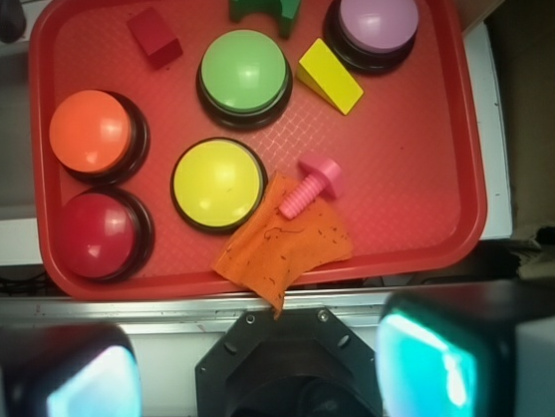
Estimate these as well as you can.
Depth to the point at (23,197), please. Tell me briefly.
The camera sees the point at (23,197) at a depth of 30.3 centimetres.
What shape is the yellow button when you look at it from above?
The yellow button is round.
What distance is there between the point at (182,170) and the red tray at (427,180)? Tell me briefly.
The estimated distance from the red tray at (427,180) to the point at (182,170) is 23.1 centimetres.
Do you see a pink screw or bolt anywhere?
Yes, there is a pink toy bolt in view.
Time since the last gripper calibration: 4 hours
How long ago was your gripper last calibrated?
4 hours ago
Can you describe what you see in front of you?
I see a red tray holding several colorful dome buttons, a few toy blocks, a pink toy bolt and a piece of orange cloth, with parts of my gripper at the bottom.
